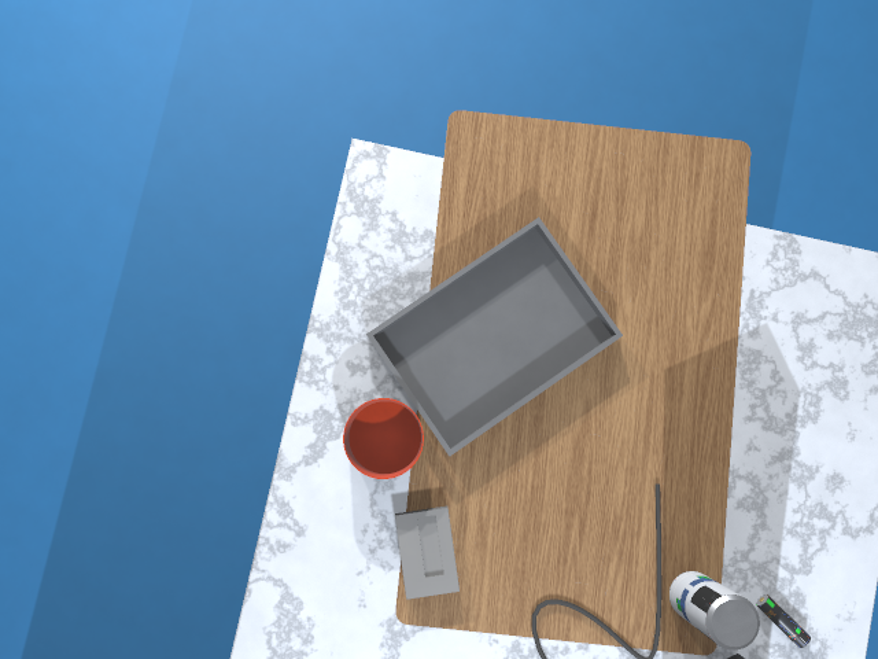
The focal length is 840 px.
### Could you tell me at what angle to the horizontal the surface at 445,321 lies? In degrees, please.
0 deg

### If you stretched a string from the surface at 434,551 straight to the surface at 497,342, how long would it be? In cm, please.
24.7 centimetres

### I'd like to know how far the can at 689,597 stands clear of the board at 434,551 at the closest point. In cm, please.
23.7 centimetres

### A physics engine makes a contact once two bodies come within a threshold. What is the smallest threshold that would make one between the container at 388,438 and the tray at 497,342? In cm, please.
0.5 centimetres

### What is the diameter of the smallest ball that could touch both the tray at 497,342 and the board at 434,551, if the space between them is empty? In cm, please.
5.7 centimetres

